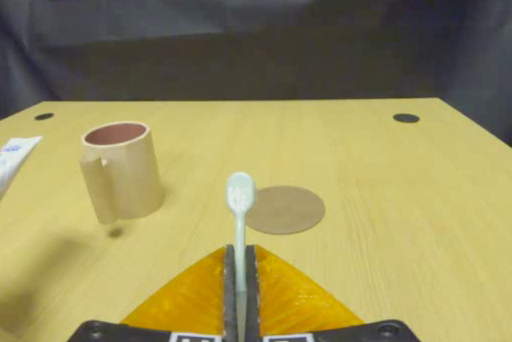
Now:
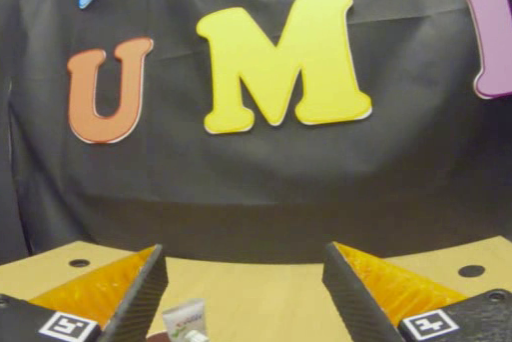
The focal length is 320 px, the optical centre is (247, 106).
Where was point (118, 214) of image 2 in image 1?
[79, 62]
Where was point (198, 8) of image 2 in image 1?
out of view
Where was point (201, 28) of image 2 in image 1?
out of view
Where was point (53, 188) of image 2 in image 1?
[20, 53]
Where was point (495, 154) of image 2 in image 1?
[427, 6]
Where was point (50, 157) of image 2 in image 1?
[17, 21]
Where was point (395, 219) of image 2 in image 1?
[331, 53]
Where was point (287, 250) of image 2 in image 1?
[236, 86]
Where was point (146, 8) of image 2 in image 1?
out of view
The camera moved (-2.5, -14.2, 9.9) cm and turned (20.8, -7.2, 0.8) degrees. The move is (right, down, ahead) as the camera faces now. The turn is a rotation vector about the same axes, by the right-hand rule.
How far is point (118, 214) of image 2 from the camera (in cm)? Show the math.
Match in image 1: (79, 62)
Lens distortion: too large to triangulate
Depth by eye: about 71.7 cm
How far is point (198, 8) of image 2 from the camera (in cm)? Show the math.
Match in image 1: out of view, so can't triangulate
Depth by eye: about 74.3 cm
